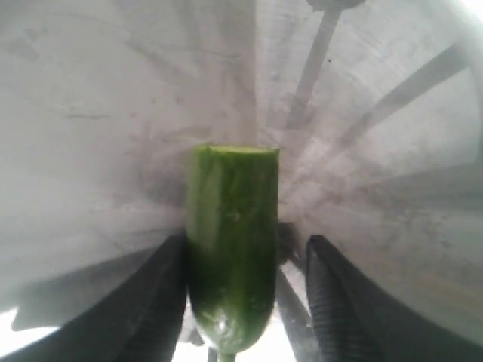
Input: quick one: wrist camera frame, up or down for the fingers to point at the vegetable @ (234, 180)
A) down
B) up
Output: B) up
